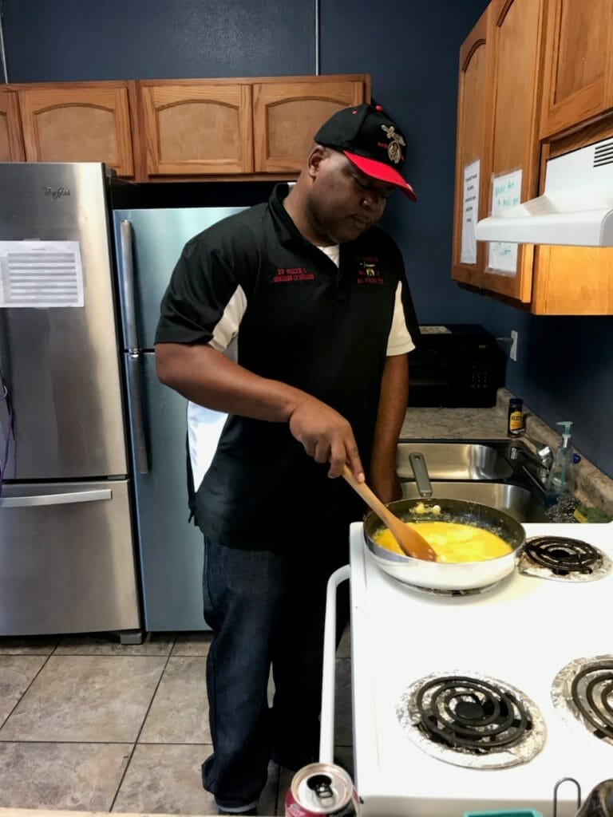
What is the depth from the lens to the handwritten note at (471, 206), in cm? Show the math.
Opposite edges: (471, 162), (467, 264)
Actual size parallel to the image plane ≈ 31.4 cm
Size in the image = sqrt((471 - 467)^2 + (264 - 162)^2) = 102 px
Focal length ≈ 650 px
Distance from the camera = focal length * actual size / size in the image = 650 * 31.4 / 102 = 200.1 cm
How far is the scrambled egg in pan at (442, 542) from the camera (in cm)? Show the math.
Opposite edges: (373, 535), (512, 550)
Actual size parallel to the image plane ≈ 27.3 cm
Size in the image = sqrt((512 - 373)^2 + (550 - 535)^2) = 140 px
Distance from the camera = focal length * actual size / size in the image = 650 * 27.3 / 140 = 126.8 cm
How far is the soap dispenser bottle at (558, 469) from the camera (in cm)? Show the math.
Opposite edges: (561, 421), (557, 503)
Actual size parallel to the image plane ≈ 21.3 cm
Size in the image = sqrt((561 - 557)^2 + (503 - 421)^2) = 82 px
Distance from the camera = focal length * actual size / size in the image = 650 * 21.3 / 82 = 168.8 cm
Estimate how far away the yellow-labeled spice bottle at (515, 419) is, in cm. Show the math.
Opposite edges: (516, 397), (515, 437)
Actual size parallel to the image plane ≈ 13.3 cm
Size in the image = sqrt((516 - 515)^2 + (437 - 397)^2) = 40 px
Distance from the camera = focal length * actual size / size in the image = 650 * 13.3 / 40 = 216.1 cm
